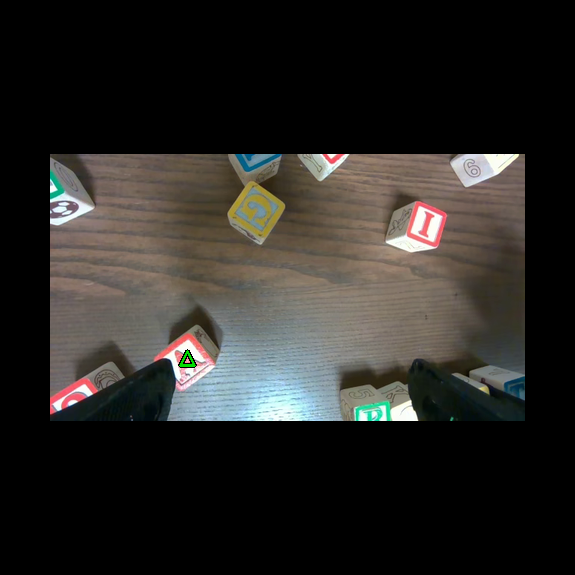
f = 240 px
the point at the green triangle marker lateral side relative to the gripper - Left
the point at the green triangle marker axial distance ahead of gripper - 5.3 cm
